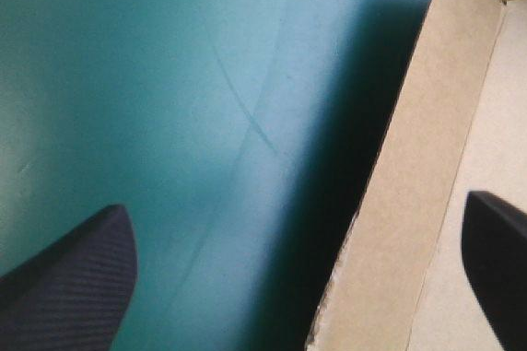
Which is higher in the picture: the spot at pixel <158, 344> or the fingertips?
the fingertips
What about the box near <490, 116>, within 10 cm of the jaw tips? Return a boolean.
false
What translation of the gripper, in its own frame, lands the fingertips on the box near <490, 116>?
right by 14.0 cm, then down by 4.6 cm, then forward by 19.9 cm
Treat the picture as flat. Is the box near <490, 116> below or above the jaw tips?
above
